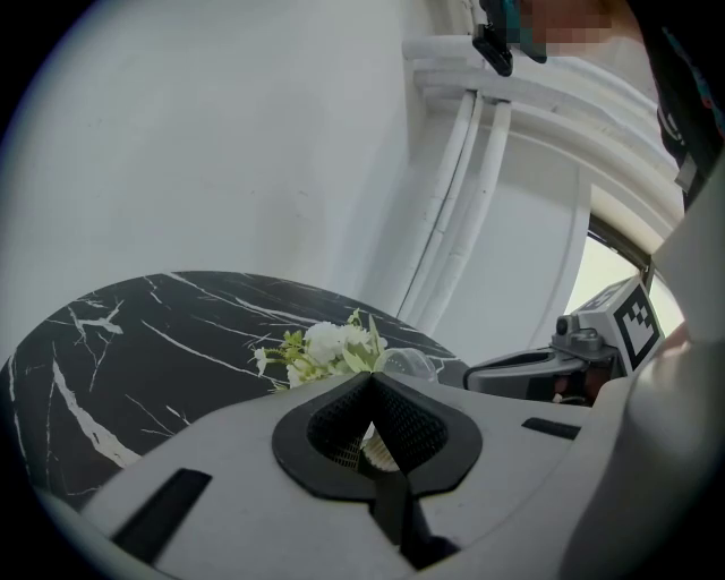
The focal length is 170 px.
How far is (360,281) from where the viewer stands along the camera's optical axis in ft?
3.30

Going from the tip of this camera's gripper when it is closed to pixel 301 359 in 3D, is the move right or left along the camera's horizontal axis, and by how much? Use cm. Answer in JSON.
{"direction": "left", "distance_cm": 6.5}

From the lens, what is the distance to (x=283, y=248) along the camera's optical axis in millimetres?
521

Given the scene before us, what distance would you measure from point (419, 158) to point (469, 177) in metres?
0.40

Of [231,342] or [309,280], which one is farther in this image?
[309,280]

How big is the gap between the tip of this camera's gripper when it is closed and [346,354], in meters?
0.04

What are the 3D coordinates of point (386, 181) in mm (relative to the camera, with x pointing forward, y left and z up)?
(812, -113, 570)

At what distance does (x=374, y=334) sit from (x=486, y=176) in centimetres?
82.2

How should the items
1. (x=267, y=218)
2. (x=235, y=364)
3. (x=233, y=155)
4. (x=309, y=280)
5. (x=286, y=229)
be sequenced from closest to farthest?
(x=235, y=364), (x=233, y=155), (x=267, y=218), (x=286, y=229), (x=309, y=280)

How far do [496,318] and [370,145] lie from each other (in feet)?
3.34

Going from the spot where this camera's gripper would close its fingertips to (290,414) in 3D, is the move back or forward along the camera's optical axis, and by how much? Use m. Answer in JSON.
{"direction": "back", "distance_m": 0.054}

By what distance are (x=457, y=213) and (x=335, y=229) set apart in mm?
528

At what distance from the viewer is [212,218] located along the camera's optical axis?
0.31 metres

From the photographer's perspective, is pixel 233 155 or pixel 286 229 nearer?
pixel 233 155

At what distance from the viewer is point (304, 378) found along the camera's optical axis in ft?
0.44

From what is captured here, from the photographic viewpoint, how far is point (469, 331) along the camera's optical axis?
2.636ft

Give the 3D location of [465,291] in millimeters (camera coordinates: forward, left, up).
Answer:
(806, -511, -10)

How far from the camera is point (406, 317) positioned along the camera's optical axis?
77.8 cm

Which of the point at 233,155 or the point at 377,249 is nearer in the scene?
the point at 233,155

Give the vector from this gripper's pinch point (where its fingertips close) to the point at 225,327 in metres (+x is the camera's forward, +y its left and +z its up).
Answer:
(0.106, 0.220, -0.005)

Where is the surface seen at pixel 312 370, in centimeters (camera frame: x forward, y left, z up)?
(14.1, 4.7, -7.2)

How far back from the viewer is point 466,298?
31.72 inches

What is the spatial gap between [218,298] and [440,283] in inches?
28.65

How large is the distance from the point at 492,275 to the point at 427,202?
19.12 inches

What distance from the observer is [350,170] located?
598 millimetres

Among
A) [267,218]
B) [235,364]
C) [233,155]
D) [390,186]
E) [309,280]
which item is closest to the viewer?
[235,364]

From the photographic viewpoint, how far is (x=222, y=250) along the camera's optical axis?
0.37 metres
